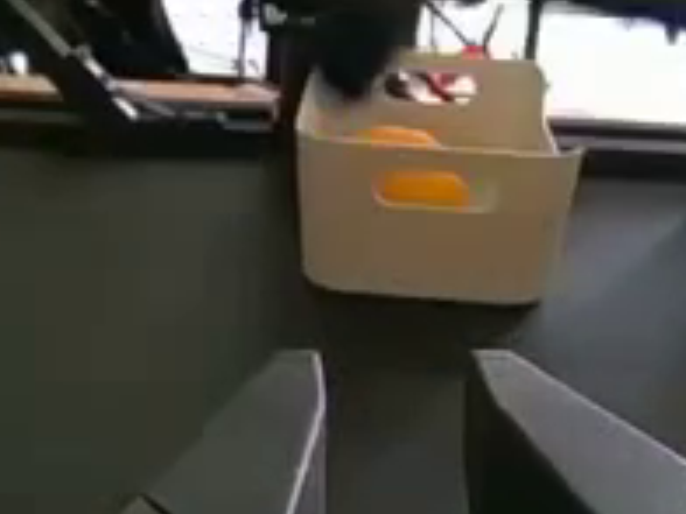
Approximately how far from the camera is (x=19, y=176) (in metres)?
0.711

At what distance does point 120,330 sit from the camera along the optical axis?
1.702ft

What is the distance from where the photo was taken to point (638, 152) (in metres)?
0.766

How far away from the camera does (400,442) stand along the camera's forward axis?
44.1cm

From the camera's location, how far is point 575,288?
1.928ft

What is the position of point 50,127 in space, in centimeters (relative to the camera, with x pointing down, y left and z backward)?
(-9.0, 20.1, -77.6)

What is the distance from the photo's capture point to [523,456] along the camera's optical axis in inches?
3.37

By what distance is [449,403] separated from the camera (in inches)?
18.60

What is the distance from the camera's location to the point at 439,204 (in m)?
0.552

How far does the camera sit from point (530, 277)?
56.7cm

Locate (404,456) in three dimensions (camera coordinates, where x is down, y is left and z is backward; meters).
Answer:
(0.075, -0.023, -0.433)

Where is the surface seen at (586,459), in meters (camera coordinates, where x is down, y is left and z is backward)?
(0.014, -0.017, -0.081)

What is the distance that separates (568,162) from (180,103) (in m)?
0.356
